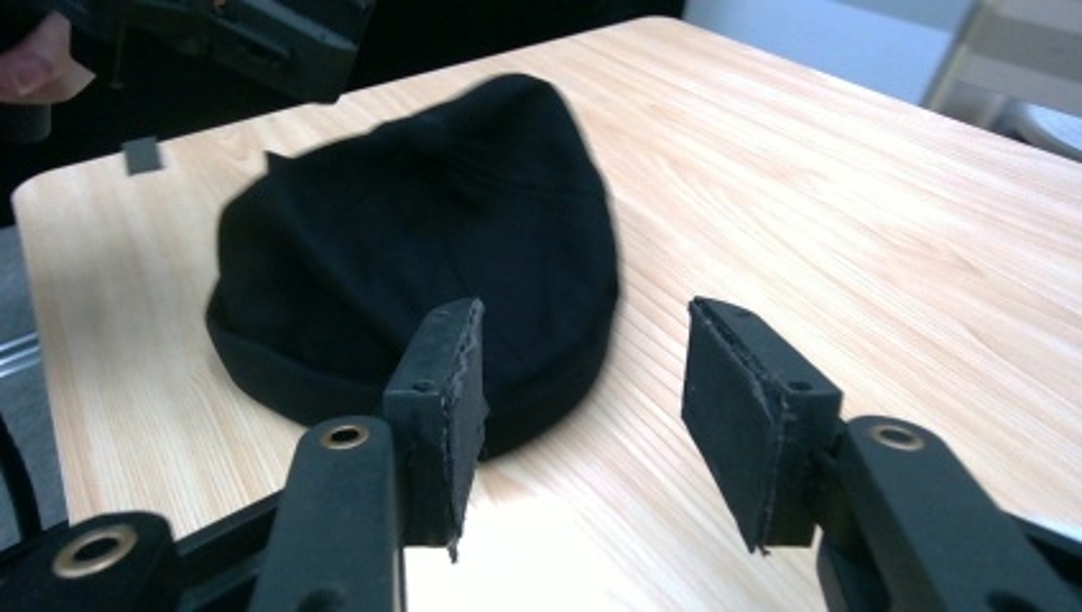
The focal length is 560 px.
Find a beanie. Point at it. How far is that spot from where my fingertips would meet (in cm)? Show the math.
Where the fingertips would meet: pixel (584, 337), depth ~ 11.2 cm
Beanie: pixel (422, 240), depth ~ 23.4 cm
Ahead = object depth - fingertip depth = 23.4 - 11.2 = 12.2 cm
Right of the fingertips ~ -5.8 cm
Down from the fingertips ~ -3.4 cm
Distance = sqrt(ahead**2 + right**2 + down**2) = sqrt(12.2**2 + (-5.8)**2 + (-3.4)**2) = 13.9 cm
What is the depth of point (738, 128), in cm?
42.1
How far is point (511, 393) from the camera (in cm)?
20.2
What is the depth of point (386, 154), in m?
0.236
